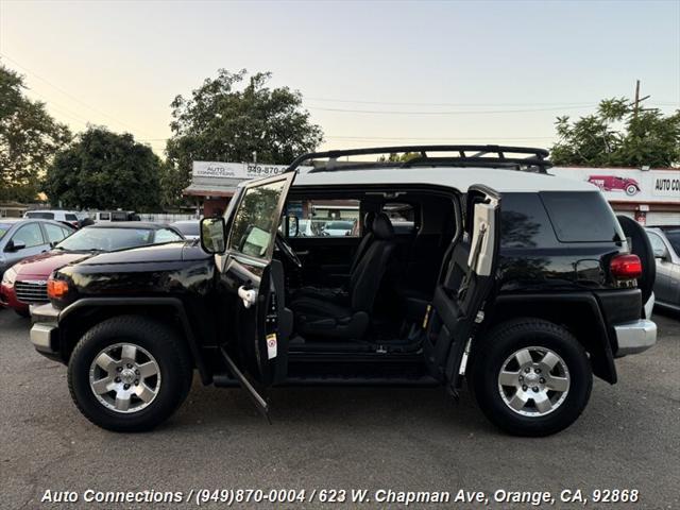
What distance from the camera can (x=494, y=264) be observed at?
2887 millimetres

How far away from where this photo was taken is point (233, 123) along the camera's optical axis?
1362 inches

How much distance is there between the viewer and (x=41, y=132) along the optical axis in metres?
38.3

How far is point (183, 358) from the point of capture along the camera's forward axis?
3.46 m

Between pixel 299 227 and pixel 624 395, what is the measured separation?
3.59m

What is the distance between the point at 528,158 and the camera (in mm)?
4039

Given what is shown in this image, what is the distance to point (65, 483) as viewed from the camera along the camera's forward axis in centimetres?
287

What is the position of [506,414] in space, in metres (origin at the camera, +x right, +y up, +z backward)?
(1.19, -1.14, -3.45)

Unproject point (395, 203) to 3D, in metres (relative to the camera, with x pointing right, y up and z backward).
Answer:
(0.59, 0.54, -5.08)

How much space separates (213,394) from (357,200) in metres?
2.20

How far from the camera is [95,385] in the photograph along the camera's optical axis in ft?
11.3

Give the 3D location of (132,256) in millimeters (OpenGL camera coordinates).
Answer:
(-1597, -12, -3713)

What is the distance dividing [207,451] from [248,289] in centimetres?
118

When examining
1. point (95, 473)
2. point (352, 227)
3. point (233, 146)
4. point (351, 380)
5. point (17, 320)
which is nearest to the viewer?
point (95, 473)

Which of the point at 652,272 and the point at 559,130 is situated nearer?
the point at 652,272

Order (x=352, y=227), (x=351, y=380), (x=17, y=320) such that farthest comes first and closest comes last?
(x=17, y=320) → (x=352, y=227) → (x=351, y=380)

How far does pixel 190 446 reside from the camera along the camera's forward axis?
3320 millimetres

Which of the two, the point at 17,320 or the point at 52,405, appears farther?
the point at 17,320

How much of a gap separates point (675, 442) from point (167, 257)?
3962 mm

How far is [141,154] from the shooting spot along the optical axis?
135 ft

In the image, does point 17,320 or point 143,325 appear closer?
point 143,325

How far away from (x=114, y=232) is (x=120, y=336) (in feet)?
15.6

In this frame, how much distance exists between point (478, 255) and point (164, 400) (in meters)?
2.39
